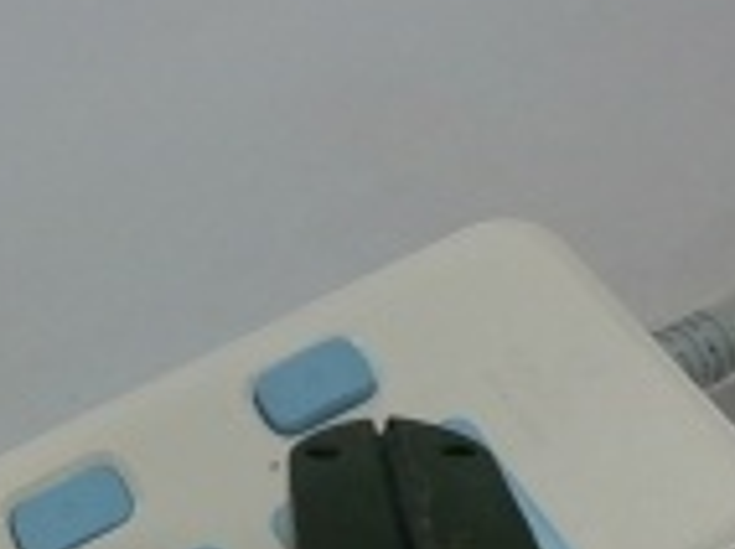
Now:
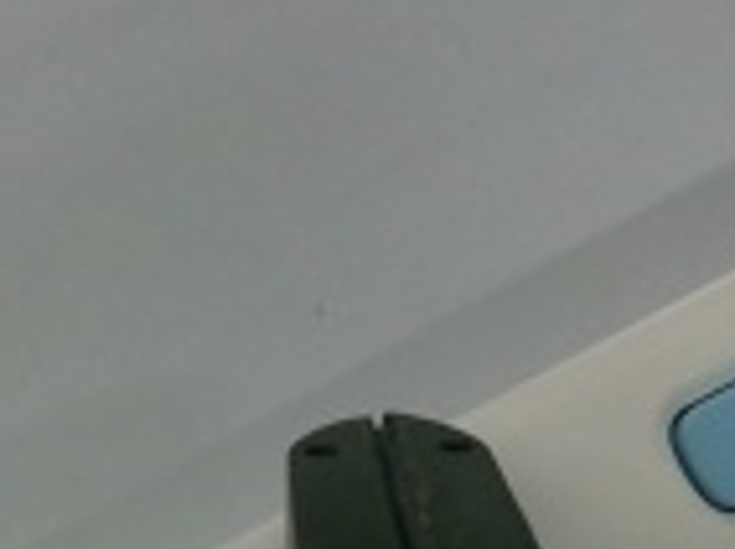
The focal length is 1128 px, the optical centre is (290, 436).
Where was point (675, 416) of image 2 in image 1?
[255, 382]
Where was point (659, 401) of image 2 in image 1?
[247, 375]
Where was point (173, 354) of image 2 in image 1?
out of view
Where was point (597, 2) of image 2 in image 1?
[262, 223]
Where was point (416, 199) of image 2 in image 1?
[141, 330]
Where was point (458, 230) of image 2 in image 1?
[166, 347]
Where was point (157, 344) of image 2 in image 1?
out of view
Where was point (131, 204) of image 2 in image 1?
out of view
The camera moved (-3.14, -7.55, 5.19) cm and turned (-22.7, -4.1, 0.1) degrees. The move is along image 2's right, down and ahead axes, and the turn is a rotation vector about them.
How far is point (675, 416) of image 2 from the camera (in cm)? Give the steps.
In image 1: (255, 382)
Lens distortion: small
Without the rotation = (255, 382) rotated by (22.7, 4.1, -0.1) degrees = (337, -101)
Shift in y = -101 - 416 = -517 px
Pixels from centre = -101 - 436 = -537 px
Depth = (focal length * move down - pixels from centre * move ahead) / shift = (1128 * (-7.55) - (-537) * 5.19) / (-517) = (-8516.4 - (-2787.03)) / (-517) = -5729.37 / (-517) = 11.1 cm
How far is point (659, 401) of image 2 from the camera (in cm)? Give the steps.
In image 1: (247, 375)
Lens distortion: small
Without the rotation = (247, 375) rotated by (22.7, 4.1, -0.1) degrees = (328, -109)
Shift in y = -109 - 401 = -510 px
Pixels from centre = -109 - 436 = -545 px
Depth = (focal length * move down - pixels from centre * move ahead) / shift = (1128 * (-7.55) - (-545) * 5.19) / (-510) = (-8516.4 - (-2828.55)) / (-510) = -5687.85 / (-510) = 11.2 cm
